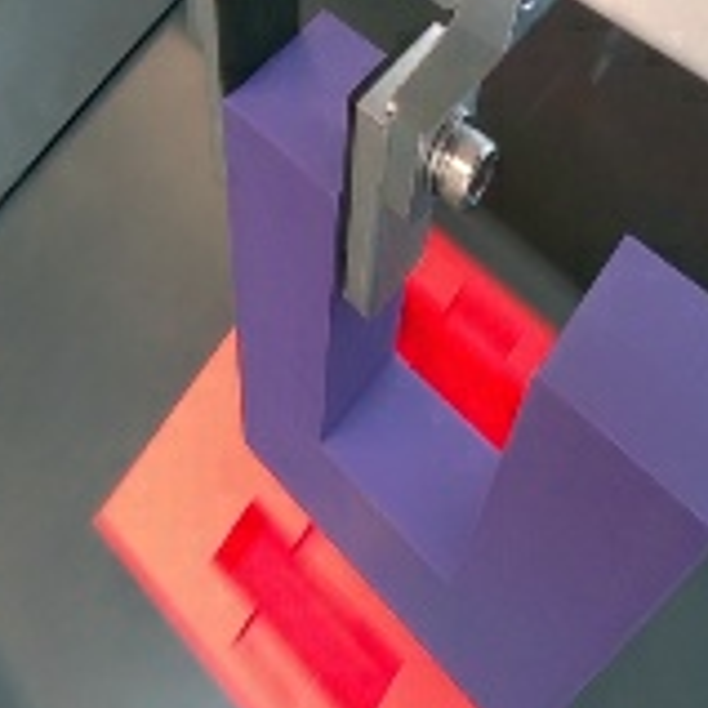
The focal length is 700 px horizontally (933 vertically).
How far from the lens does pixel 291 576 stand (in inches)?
16.41

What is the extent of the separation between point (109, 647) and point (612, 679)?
295mm

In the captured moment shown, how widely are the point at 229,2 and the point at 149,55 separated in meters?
0.470

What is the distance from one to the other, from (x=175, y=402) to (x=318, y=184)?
35.3cm

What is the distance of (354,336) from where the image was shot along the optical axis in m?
0.162

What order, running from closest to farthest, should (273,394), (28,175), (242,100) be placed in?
(242,100) < (273,394) < (28,175)

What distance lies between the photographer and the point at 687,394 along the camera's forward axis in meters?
0.113

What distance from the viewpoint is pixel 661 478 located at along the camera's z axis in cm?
10.6

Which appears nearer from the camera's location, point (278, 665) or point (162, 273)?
point (278, 665)

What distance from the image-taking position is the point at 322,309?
148 mm

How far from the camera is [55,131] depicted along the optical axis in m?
0.523

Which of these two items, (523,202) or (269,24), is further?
(523,202)

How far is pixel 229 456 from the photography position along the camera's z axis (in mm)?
393

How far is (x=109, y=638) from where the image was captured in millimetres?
411

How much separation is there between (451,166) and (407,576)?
0.308ft

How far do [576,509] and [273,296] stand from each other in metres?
0.073

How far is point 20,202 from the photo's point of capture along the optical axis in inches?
20.02

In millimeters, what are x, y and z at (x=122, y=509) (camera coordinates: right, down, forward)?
(-131, 66, 382)

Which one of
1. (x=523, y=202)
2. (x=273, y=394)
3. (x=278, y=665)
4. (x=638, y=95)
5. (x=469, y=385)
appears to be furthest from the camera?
(x=523, y=202)

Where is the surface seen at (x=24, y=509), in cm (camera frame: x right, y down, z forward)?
(-21.6, 7.7, 43.5)

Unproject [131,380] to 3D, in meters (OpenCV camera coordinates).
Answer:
(-0.153, 0.014, 0.464)

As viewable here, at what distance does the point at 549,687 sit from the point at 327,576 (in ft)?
0.762

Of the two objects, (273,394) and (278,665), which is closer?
(273,394)
